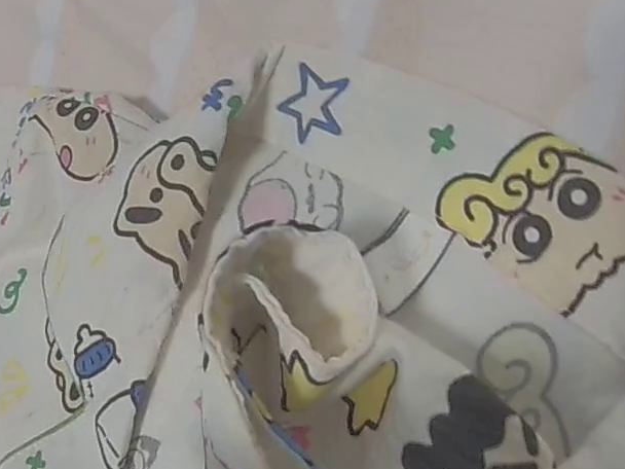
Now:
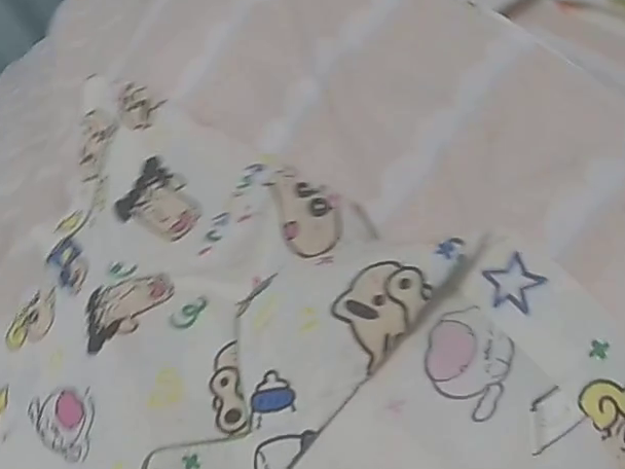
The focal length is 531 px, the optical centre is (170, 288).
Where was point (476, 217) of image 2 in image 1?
[251, 46]
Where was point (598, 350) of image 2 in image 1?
[442, 139]
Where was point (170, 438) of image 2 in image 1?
[15, 441]
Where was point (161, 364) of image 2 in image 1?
[2, 359]
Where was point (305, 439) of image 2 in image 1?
[137, 392]
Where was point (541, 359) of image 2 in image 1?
[375, 183]
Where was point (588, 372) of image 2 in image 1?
[438, 174]
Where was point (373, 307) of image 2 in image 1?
[153, 205]
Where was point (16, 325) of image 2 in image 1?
out of view
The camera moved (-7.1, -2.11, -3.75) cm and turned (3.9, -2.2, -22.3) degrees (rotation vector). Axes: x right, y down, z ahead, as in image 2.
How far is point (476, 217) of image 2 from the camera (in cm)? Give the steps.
Same point in image 1: (251, 46)
Lens distortion: too large to triangulate
Estimated depth ≈ 21.3 cm
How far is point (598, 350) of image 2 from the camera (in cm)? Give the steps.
Same point in image 1: (442, 139)
Lens distortion: too large to triangulate
Estimated depth ≈ 15.4 cm
